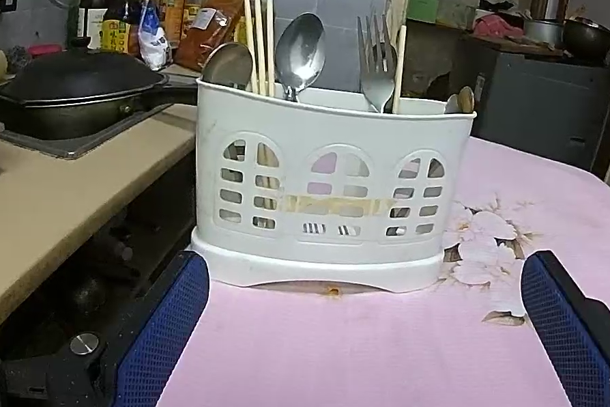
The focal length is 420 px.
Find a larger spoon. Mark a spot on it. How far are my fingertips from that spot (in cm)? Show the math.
Where the fingertips would meet: at (359, 250), depth ≈ 13.1 cm
Larger spoon: at (301, 53), depth ≈ 29.4 cm
Forward = object depth − fingertip depth = 29.4 − 13.1 = 16.3 cm
Right of the fingertips ≈ -4.2 cm
Down from the fingertips ≈ -9.7 cm
Total distance = √(forward² + right² + down²) = √(16.3² + (-4.2)² + (-9.7)²) = 19.4 cm
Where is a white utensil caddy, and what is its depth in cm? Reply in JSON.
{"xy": [331, 185], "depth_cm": 25.0}
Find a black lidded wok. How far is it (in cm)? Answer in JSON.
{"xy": [78, 89], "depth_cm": 47.9}
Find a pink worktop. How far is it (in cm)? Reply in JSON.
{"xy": [372, 398], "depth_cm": 18.9}
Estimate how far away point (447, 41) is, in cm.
218.5
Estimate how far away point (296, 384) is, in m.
0.191
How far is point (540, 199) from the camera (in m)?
0.470
